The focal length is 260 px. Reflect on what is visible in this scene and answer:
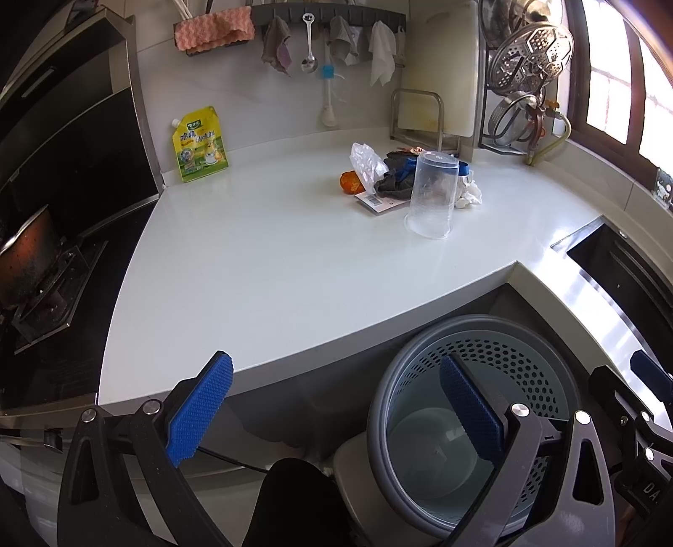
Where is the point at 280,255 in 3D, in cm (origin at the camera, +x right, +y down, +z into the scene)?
(-6.2, -2.9, 28.3)

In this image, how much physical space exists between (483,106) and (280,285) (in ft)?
2.076

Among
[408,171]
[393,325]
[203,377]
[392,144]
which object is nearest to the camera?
[203,377]

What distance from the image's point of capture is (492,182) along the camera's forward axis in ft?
1.471

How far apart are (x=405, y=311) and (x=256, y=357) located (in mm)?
130

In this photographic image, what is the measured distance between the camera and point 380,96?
0.604 meters

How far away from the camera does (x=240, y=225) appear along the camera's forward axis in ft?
1.114

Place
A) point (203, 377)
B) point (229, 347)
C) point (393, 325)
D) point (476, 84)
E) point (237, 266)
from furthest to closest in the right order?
1. point (476, 84)
2. point (237, 266)
3. point (393, 325)
4. point (229, 347)
5. point (203, 377)

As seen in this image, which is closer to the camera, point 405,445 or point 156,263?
point 156,263

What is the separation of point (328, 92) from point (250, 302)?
61.4cm

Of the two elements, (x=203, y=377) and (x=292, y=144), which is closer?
(x=203, y=377)

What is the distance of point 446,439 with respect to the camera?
0.374 metres

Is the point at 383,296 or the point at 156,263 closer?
the point at 383,296

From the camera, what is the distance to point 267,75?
47.2 centimetres

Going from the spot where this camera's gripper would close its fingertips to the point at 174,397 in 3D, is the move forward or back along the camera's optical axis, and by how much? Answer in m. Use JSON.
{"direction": "back", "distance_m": 0.060}

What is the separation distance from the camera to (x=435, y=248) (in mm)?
281

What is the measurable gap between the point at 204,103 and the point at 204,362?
609 millimetres

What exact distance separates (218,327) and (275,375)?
0.067m

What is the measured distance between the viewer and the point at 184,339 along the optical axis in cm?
20.1

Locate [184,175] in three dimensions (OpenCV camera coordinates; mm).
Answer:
(-377, -263, 519)

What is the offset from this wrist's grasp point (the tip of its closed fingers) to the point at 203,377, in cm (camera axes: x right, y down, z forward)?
(-5.0, 0.1, -4.8)

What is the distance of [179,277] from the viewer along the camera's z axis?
0.264 m

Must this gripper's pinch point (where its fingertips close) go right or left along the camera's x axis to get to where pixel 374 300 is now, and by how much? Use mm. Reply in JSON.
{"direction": "right", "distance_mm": 34}

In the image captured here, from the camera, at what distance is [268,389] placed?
237 millimetres

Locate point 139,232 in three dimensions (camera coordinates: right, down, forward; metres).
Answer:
(-0.363, -0.091, 0.368)

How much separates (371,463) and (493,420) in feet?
0.565

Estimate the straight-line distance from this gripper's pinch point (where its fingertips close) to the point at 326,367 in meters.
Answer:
0.132
